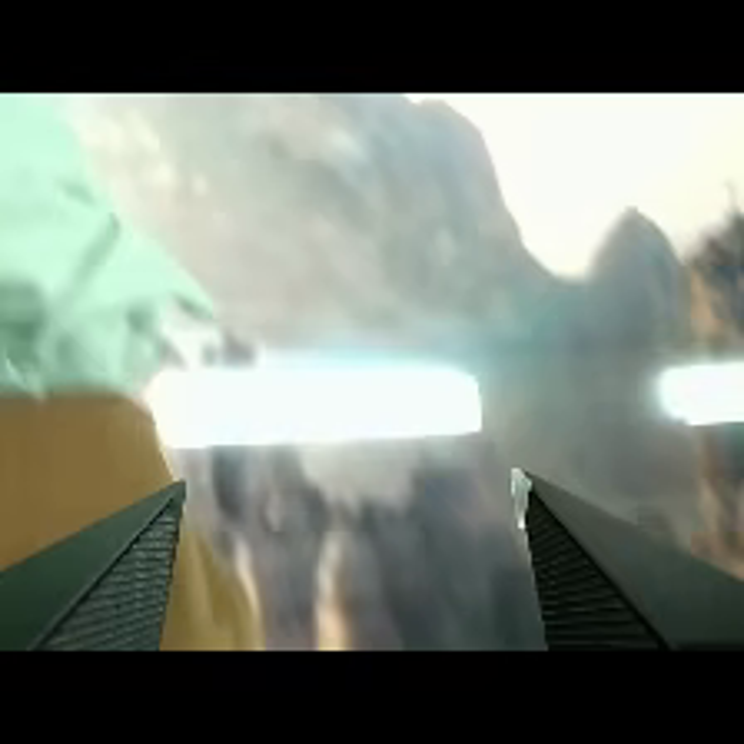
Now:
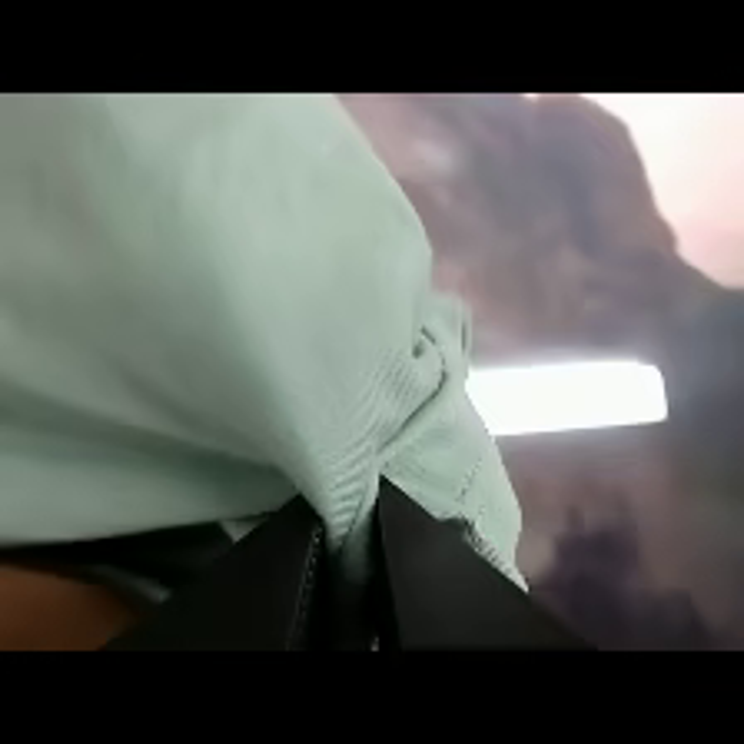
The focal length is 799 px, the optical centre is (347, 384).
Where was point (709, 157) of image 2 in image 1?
[548, 169]
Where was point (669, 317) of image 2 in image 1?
[511, 294]
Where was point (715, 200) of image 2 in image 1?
[551, 204]
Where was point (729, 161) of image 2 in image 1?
[562, 174]
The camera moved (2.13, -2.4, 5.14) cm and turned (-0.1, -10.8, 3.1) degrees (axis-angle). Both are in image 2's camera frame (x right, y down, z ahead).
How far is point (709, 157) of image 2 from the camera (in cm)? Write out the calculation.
Same point in image 1: (548, 169)
Lens distortion: small
Without the rotation = (548, 169) rotated by (0.1, 10.8, -3.1) degrees = (705, 137)
Disparity in y = 137 - 157 = -20 px
Pixels from centre = 137 - 384 = -247 px
Depth = (focal length × move down - pixels from centre × move ahead) / disparity = (799 × (-2.4) - (-247) × 5.14) / (-20) = (-1917.6 - (-1269.58)) / (-20) = -648.02 / (-20) = 32.4 cm
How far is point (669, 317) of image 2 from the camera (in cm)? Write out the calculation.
Same point in image 1: (511, 294)
Lens distortion: small
Without the rotation = (511, 294) rotated by (0.1, 10.8, -3.1) degrees = (671, 274)
Disparity in y = 274 - 317 = -43 px
Pixels from centre = 274 - 384 = -110 px
Depth = (focal length × move down - pixels from centre × move ahead) / disparity = (799 × (-2.4) - (-110) × 5.14) / (-43) = (-1917.6 - (-565.4)) / (-43) = -1352.2 / (-43) = 31.4 cm
